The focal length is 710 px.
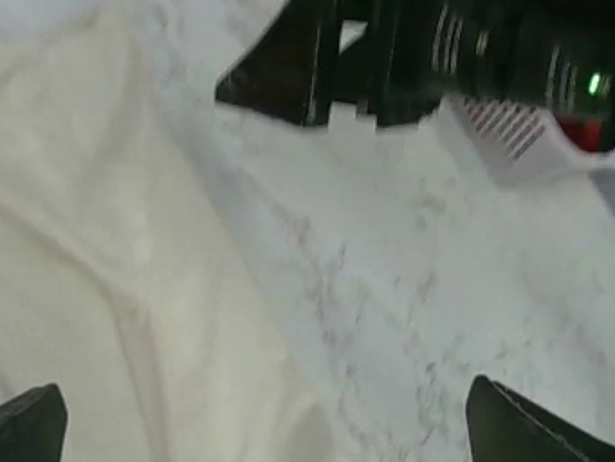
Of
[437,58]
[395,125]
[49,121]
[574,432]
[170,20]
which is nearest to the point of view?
[574,432]

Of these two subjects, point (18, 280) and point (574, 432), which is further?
point (18, 280)

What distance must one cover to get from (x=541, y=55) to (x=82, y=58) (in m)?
0.402

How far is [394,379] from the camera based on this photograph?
0.576 metres

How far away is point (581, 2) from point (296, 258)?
0.330m

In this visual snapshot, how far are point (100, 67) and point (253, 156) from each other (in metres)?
0.147

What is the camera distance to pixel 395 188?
0.688 meters

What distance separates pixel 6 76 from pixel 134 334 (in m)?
0.231

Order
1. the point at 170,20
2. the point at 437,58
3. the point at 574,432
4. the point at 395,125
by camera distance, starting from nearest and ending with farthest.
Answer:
the point at 574,432
the point at 437,58
the point at 395,125
the point at 170,20

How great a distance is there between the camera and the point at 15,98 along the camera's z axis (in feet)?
1.790

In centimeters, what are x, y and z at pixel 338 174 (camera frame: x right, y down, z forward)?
(2.7, -5.1, 66.4)

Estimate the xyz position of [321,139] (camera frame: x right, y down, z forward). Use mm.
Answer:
(12, -83, 676)

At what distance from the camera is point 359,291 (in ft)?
1.988

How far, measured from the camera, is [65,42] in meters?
0.595

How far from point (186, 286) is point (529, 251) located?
0.377 m

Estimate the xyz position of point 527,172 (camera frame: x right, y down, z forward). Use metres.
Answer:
(0.218, -0.056, 0.724)

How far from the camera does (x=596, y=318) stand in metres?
0.730

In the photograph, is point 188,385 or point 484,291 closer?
point 188,385

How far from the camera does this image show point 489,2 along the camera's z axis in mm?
340

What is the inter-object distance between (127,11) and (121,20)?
0.059 feet

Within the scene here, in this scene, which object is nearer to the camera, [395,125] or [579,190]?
[395,125]

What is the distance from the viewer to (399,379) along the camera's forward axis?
57.9 cm

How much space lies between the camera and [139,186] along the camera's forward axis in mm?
556
